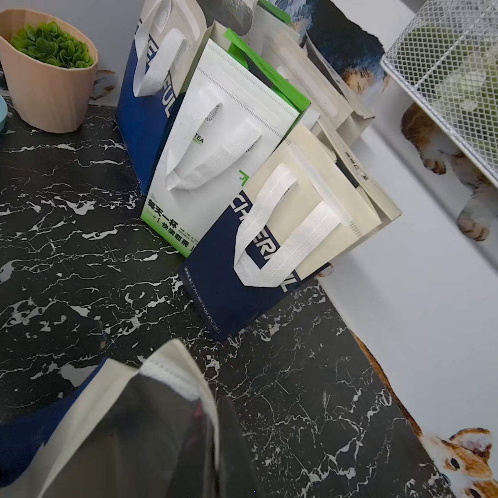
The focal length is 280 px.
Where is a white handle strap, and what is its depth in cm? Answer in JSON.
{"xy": [247, 133], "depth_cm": 30.9}
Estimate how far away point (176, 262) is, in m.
0.461
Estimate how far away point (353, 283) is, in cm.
57.6
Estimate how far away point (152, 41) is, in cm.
41.1
